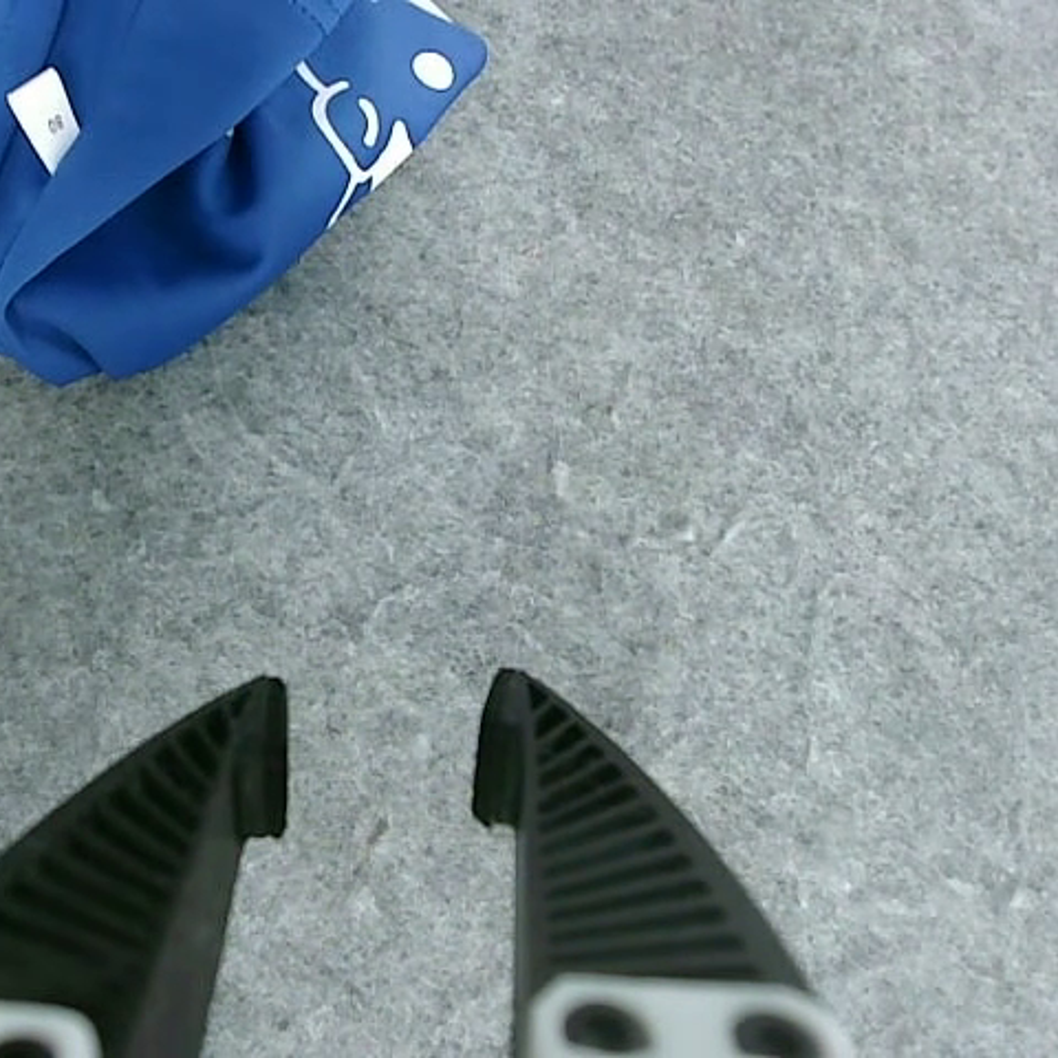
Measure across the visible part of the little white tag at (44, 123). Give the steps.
Real size ≈ 1.1 cm
Endpoints: (24, 134), (72, 110)
Apparent size = √((72 - 24)² + (134 - 110)²) = 54 px
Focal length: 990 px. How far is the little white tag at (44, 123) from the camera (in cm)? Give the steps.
Depth = focal length · real size / apparent size = 990 · 1.1 / 54 = 20.2 cm
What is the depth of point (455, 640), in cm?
25.5
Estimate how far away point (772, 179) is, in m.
0.289
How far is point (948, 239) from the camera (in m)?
0.294
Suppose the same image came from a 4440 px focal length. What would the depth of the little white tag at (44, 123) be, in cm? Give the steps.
Depth = focal length · real size / apparent size = 4440 · 1.1 / 54 = 90.4 cm
